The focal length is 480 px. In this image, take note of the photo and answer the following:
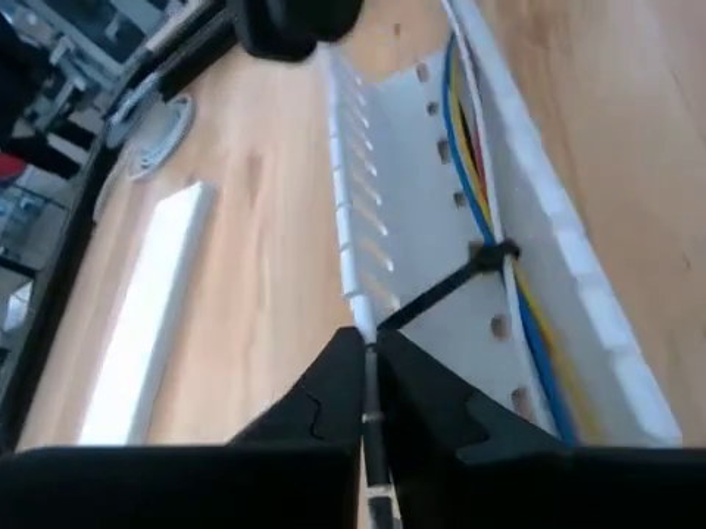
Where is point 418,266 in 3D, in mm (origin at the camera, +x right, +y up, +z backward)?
(21, -1, -158)

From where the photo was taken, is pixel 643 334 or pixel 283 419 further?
pixel 643 334

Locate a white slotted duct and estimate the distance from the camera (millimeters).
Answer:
(449, 191), 170 millimeters

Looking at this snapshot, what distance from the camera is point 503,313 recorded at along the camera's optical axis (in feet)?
0.460

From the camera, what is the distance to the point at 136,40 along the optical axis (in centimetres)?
182.3

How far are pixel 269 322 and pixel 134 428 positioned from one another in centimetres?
9.1

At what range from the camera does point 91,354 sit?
0.301 m

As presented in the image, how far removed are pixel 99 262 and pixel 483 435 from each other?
0.370m

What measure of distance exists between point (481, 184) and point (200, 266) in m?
0.165

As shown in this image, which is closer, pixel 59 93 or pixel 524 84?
pixel 524 84

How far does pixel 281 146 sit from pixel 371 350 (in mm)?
189

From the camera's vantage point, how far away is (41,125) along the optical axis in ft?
7.933

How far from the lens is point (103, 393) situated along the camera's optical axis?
0.255 meters

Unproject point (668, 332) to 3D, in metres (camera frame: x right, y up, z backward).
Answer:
(0.074, -0.016, -0.114)

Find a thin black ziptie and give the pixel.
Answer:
[439, 288]

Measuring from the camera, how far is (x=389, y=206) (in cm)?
17.4

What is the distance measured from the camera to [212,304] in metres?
0.237

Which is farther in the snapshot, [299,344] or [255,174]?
[255,174]

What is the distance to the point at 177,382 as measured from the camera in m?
0.228

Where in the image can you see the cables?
(484,175)
